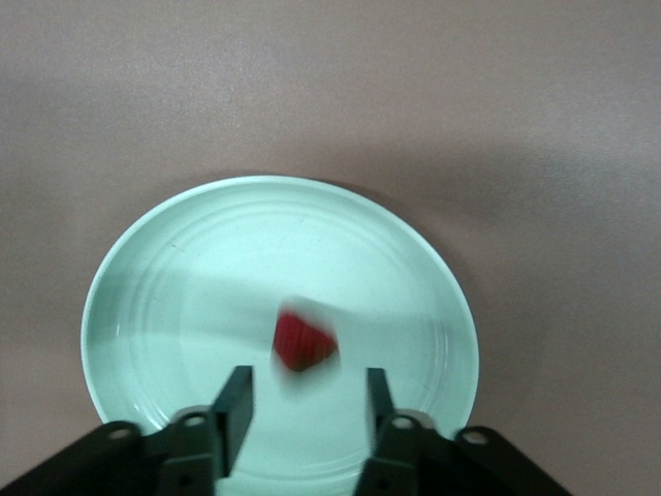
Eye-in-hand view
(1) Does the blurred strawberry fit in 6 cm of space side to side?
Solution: Yes
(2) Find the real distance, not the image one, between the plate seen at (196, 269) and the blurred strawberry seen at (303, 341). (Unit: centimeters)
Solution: 6.7
